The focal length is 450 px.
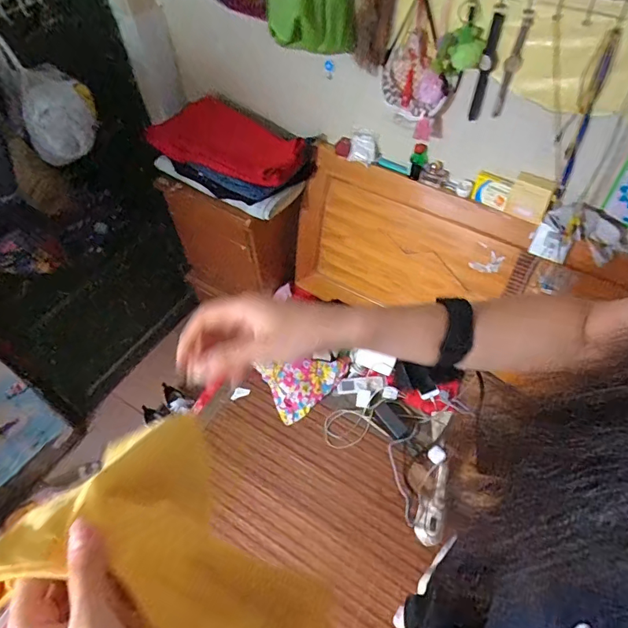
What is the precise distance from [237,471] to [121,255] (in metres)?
0.865

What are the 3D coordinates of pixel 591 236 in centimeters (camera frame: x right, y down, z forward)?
(65.3, -18.2, 100.0)

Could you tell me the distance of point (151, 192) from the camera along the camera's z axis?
162.9cm

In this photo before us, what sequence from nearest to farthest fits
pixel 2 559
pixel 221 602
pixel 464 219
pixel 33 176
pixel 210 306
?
pixel 2 559 < pixel 221 602 < pixel 210 306 < pixel 464 219 < pixel 33 176

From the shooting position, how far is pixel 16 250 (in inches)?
49.38

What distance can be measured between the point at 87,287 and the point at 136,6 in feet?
2.996

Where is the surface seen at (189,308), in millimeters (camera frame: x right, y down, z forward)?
(-505, -25, 1898)

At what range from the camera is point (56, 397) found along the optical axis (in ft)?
5.851

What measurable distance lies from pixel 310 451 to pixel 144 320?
0.890 metres

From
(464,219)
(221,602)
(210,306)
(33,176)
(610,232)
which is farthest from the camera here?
(33,176)

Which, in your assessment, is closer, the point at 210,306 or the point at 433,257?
the point at 210,306

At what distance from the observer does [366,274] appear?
1421 millimetres

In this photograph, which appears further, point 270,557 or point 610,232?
point 270,557

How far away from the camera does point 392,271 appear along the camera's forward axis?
1.367 metres

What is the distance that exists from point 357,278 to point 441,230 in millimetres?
325

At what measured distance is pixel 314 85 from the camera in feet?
4.209

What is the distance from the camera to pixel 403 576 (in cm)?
119.7

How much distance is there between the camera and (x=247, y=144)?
136.8cm

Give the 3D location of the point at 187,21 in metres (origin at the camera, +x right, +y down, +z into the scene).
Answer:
(-0.376, -0.879, 1.354)

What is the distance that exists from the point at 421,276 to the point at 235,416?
726 mm

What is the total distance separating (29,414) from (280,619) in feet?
5.166

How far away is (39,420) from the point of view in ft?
5.474

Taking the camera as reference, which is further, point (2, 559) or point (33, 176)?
point (33, 176)
